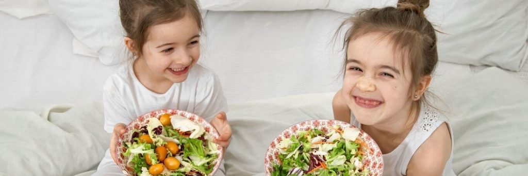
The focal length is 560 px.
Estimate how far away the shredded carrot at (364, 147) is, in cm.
123.6
